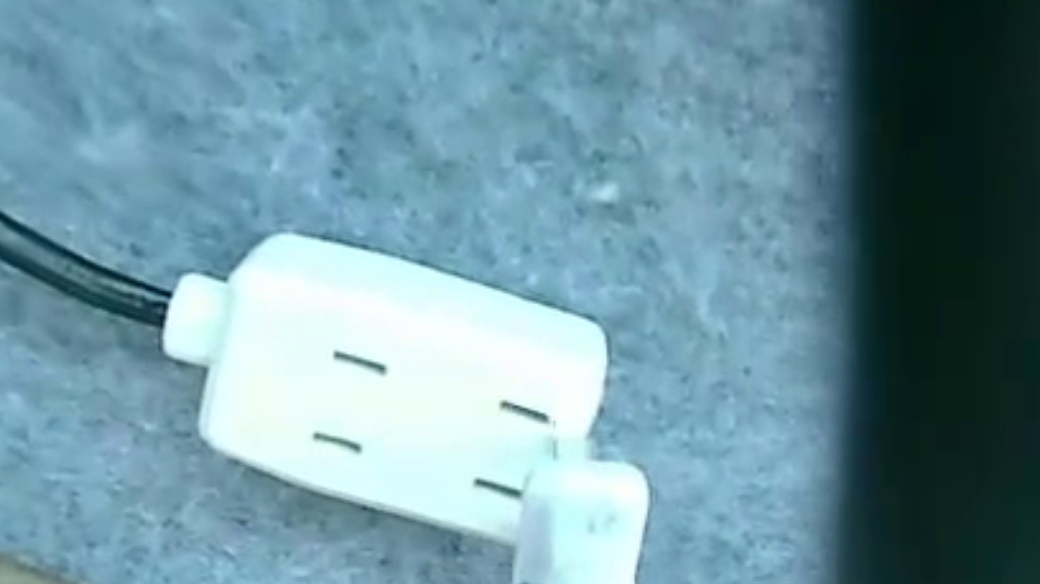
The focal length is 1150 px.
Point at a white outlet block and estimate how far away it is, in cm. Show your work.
Pixel: (391, 401)
Endpoints: (166, 313), (584, 447)
Size in pixels = sqrt((584 - 166)**2 + (447 - 313)**2) = 439 px
Real size ~ 5.7 cm
Depth = focal length * real size / size in pixels = 1150 * 5.7 / 439 = 14.9 cm
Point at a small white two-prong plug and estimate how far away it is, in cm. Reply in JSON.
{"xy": [585, 529], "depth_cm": 13.8}
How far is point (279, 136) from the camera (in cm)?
15.2
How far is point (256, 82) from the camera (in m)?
0.15
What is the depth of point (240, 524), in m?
0.18
